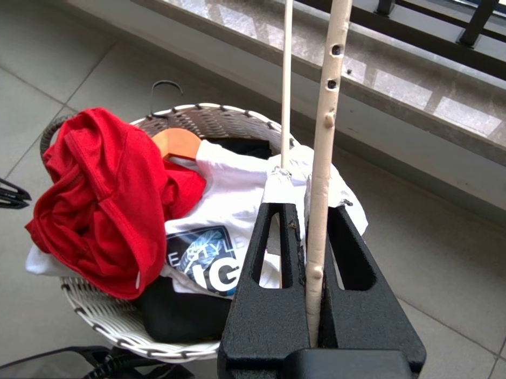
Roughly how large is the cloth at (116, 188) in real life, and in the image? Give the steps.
Real span ≈ 18.4 cm
Edge pixels: (68, 267), (149, 138)
Apparent span = √((149 − 68)² + (267 − 138)²) = 152 px
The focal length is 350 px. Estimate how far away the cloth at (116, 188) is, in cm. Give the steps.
Depth = focal length × real span / apparent span = 350 × 18.4 / 152 = 42.4 cm
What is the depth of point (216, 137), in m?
0.56
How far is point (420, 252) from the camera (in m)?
0.73
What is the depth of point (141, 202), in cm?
40.8
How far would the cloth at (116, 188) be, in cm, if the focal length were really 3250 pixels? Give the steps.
Depth = focal length × real span / apparent span = 3250 × 18.4 / 152 = 393.4 cm
